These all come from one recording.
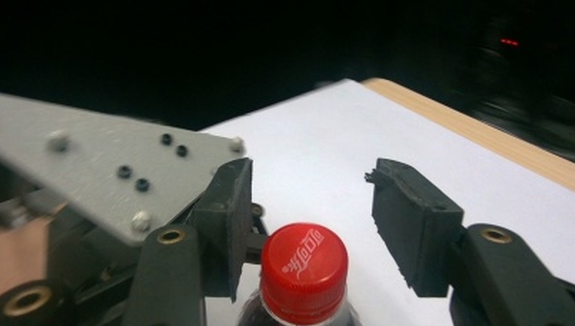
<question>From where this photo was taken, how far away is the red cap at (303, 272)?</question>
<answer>78 millimeters.</answer>
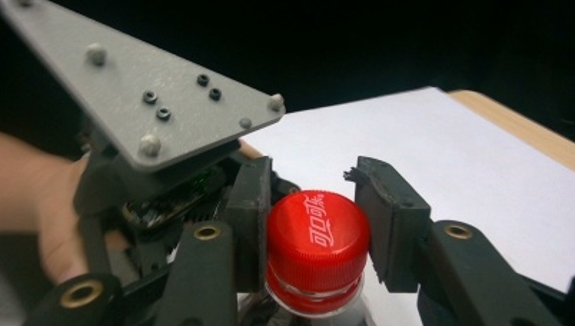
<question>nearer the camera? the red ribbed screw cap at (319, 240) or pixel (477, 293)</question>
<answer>Pixel (477, 293), I think.</answer>
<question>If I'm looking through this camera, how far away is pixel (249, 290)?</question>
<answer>Roughly 76 millimeters.</answer>
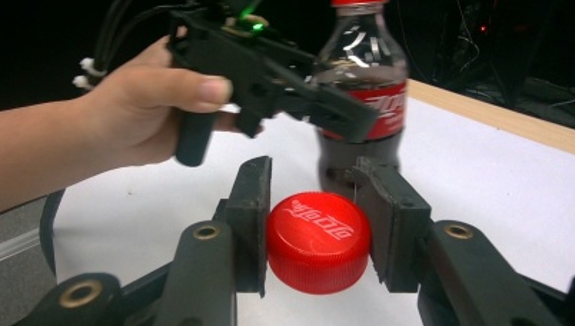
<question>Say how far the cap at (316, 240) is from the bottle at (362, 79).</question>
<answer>Around 131 millimeters.</answer>
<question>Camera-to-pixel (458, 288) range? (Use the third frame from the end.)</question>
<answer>Depth: 69 millimeters.</answer>
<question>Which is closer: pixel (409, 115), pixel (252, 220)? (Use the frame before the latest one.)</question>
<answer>Closer: pixel (252, 220)</answer>
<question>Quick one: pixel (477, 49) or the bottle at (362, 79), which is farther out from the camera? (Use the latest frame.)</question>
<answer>Farther: pixel (477, 49)</answer>
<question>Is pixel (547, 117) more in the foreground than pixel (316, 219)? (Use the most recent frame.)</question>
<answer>no</answer>
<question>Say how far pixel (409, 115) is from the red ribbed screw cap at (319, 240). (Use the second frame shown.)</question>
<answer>Close to 484 millimeters.</answer>
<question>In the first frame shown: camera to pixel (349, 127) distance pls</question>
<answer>About 509 millimeters.</answer>
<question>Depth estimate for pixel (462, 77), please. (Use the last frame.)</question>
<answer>That's 1749 millimeters.</answer>
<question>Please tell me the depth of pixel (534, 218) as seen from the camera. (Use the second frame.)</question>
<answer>Pixel (534, 218) sits about 330 millimeters away.</answer>
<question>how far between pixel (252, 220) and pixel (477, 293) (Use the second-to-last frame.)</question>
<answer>approx 45 millimeters</answer>
